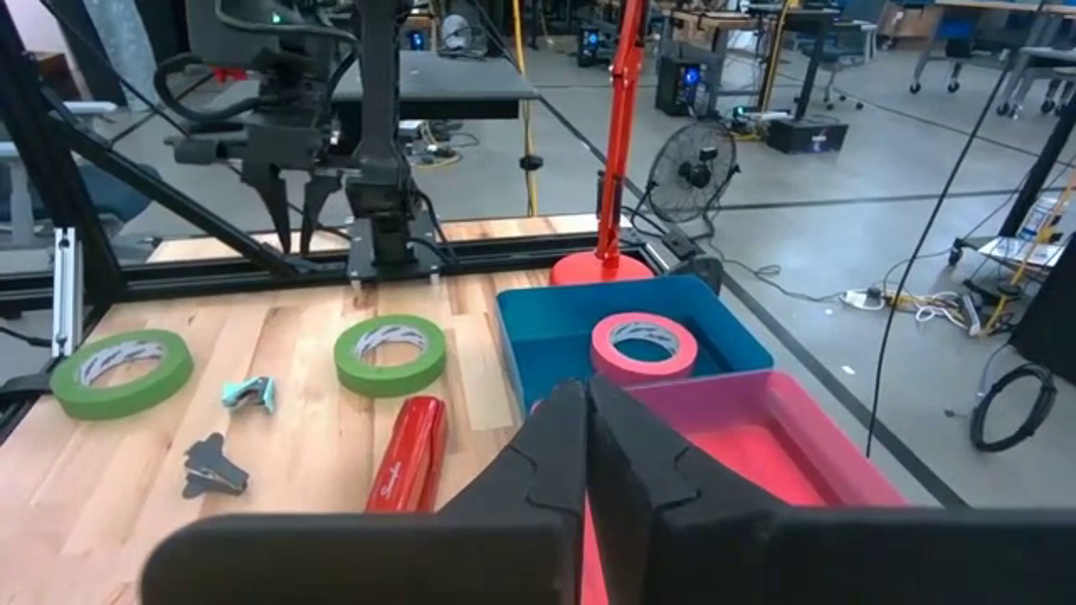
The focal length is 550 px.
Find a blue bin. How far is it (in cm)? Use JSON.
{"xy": [550, 316], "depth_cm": 65.2}
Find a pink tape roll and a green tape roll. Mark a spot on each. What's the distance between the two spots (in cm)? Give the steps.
Pink tape roll: pixel (626, 326), depth ≈ 64.7 cm
Green tape roll: pixel (91, 402), depth ≈ 51.7 cm
Difference in the image plane ≈ 53.7 cm
Depth difference = 64.7 - 51.7 = 13.0 cm
Distance = √(difference in the image plane² + depth difference²) = √(53.7² + 13.0²) = 55.3 cm
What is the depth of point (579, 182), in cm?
345.0
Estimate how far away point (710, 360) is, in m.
0.628
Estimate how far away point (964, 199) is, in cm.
338.2
